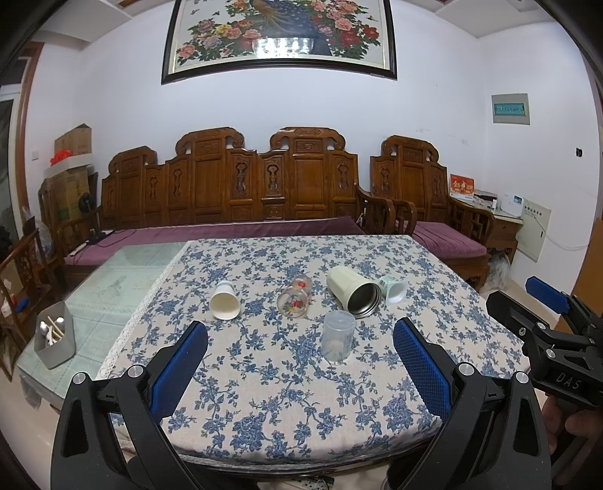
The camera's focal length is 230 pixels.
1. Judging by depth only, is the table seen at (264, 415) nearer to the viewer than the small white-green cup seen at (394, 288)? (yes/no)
yes
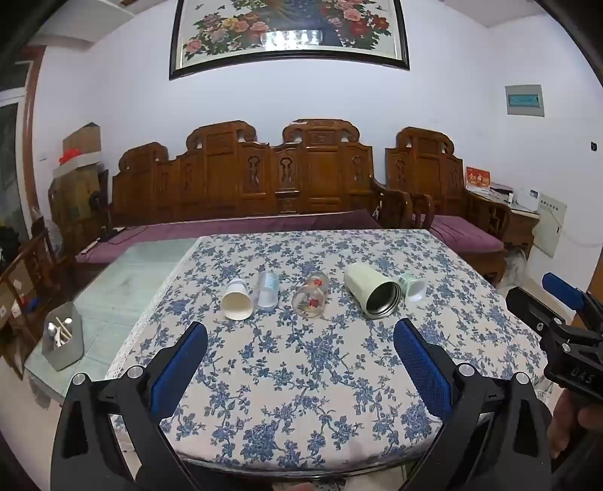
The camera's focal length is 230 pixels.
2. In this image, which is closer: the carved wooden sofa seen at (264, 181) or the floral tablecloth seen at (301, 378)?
the floral tablecloth
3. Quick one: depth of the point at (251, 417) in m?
about 0.28 metres
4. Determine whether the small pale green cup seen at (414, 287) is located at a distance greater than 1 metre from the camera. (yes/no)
no
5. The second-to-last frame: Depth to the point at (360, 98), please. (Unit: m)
about 1.38 metres
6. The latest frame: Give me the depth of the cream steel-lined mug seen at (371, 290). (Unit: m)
about 0.43 metres
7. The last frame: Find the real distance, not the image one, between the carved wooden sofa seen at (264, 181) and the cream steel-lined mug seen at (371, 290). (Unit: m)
about 1.26 metres
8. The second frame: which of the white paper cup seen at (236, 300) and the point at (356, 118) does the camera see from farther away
the point at (356, 118)
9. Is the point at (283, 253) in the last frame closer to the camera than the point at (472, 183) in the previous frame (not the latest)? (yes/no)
yes
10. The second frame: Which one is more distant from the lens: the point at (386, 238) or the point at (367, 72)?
the point at (367, 72)
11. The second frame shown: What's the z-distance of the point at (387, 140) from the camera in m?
about 1.45 metres
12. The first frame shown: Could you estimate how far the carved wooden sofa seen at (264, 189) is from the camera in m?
about 1.53 metres
